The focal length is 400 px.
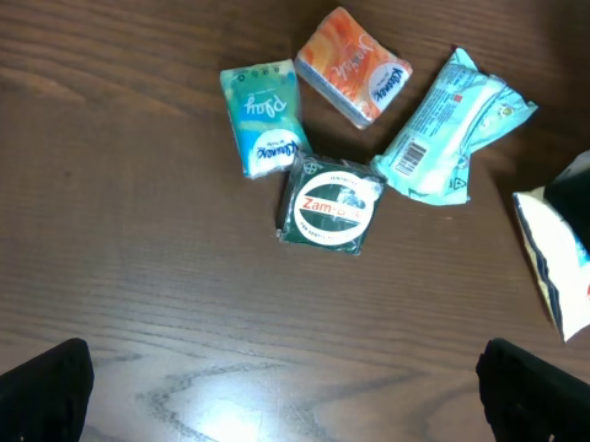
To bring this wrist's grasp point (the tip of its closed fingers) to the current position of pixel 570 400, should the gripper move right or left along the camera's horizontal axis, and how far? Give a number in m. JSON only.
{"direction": "right", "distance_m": 0.048}

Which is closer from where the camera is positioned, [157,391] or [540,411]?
[540,411]

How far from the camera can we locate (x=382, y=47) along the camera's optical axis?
32.2 cm

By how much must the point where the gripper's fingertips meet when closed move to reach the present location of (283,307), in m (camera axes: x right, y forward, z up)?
(-0.006, 0.215, -0.033)

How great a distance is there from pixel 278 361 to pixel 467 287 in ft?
0.548

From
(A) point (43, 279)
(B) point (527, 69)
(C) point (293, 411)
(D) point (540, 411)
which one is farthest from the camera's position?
(B) point (527, 69)

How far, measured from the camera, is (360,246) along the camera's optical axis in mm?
292

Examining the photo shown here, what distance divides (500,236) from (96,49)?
13.85 inches

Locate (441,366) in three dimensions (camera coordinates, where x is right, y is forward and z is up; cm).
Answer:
(12.1, 33.1, -12.0)

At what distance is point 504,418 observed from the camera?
8.3 cm

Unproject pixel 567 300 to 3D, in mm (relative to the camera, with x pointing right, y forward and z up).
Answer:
(210, 311, -61)

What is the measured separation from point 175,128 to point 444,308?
258 mm

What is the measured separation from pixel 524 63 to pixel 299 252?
0.822 ft

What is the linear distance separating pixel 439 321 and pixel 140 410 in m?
0.244

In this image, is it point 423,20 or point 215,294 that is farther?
point 423,20

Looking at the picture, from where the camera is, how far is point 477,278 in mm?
336

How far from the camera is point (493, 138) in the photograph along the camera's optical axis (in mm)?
302

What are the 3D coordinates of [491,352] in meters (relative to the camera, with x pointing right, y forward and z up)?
(0.043, 0.089, -0.029)

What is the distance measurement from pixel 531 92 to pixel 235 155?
257mm

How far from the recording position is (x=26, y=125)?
280 millimetres

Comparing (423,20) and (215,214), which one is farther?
(423,20)

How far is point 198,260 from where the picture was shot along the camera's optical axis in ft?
0.983

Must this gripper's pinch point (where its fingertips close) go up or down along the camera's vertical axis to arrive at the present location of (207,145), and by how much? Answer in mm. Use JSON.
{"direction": "up", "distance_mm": 91}

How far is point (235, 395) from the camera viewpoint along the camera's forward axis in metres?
0.304

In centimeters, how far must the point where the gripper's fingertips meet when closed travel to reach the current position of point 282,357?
22.7

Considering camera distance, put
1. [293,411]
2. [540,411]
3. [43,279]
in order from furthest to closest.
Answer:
[293,411], [43,279], [540,411]

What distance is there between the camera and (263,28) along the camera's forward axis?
0.307m
